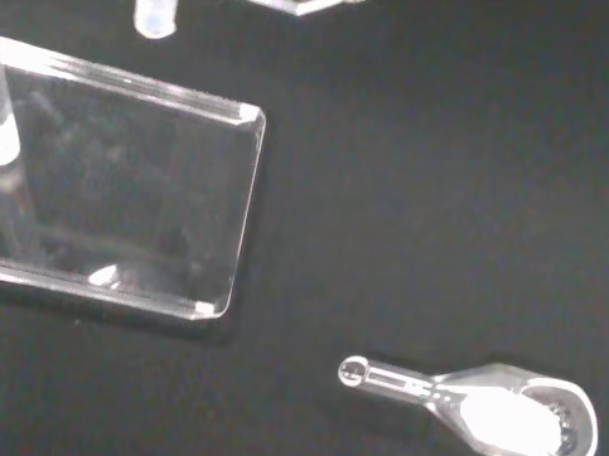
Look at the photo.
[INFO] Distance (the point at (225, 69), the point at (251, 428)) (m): 0.159
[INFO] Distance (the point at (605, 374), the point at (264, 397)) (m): 0.152
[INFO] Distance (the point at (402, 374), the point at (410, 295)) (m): 0.036
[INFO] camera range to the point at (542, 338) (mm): 336
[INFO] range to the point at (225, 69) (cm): 34.8
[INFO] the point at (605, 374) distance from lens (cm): 33.7
